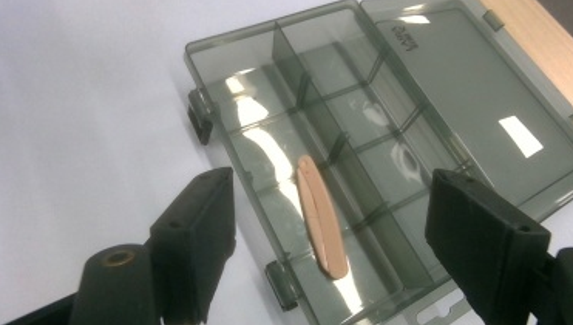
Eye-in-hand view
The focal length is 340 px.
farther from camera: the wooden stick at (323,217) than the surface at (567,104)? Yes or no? no
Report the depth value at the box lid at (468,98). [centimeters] 26.5 cm
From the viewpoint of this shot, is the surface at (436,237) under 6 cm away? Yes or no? no
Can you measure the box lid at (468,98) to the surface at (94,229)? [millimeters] 284 mm
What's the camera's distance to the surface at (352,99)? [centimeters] 25.7 cm
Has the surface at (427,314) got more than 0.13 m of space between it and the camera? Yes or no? yes
